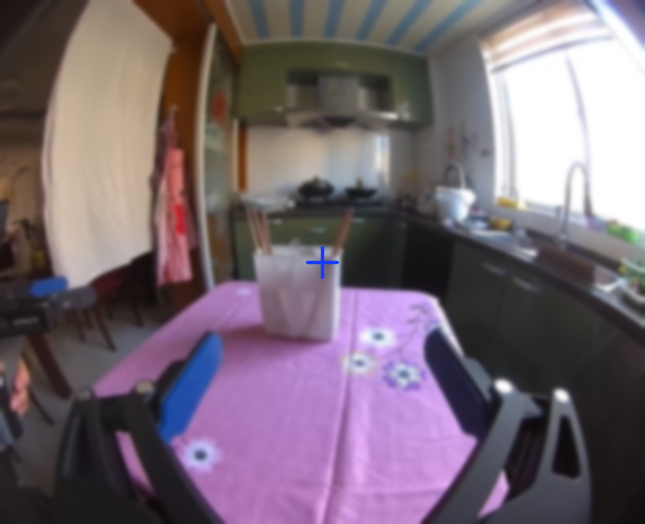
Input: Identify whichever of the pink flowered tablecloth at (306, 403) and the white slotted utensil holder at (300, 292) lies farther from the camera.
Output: white slotted utensil holder
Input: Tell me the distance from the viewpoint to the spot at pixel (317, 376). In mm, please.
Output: 344
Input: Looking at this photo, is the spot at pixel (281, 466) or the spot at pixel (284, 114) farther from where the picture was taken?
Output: spot at pixel (284, 114)
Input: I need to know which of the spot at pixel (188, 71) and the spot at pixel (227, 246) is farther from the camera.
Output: spot at pixel (227, 246)
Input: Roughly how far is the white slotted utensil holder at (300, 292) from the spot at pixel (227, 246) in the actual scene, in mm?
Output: 1570
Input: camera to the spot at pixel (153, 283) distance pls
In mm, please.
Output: 1978
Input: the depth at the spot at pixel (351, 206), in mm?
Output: 2009
